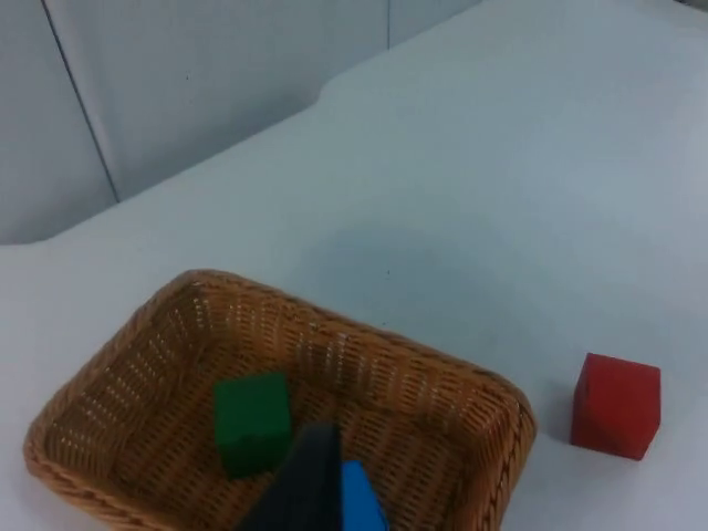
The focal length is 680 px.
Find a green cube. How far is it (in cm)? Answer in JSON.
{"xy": [252, 423], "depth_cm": 44.3}
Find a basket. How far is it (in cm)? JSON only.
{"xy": [101, 382], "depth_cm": 47.8}
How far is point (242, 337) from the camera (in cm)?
54.5
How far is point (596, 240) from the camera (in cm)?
63.7
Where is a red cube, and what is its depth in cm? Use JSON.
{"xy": [616, 406], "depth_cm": 45.8}
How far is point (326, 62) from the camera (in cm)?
84.2
